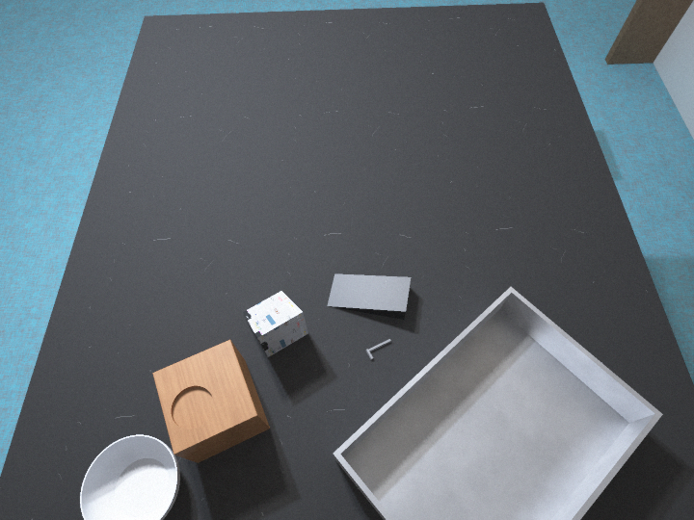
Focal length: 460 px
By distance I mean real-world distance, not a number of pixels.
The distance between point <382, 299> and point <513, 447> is 8.9 in.
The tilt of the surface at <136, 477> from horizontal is 0 degrees.
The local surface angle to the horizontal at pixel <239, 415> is 0 degrees.
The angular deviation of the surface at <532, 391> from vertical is 90 degrees.
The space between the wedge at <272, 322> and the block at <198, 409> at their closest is 1.0 in.
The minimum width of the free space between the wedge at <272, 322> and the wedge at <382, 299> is 1.6 in.
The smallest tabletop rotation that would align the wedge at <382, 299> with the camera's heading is 77 degrees.
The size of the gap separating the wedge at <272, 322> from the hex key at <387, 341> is 3.0 in.
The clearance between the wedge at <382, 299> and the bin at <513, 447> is 2.7 in.
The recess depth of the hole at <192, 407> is 0.2 in.
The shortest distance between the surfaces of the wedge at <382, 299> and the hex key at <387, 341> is 1.2 in.
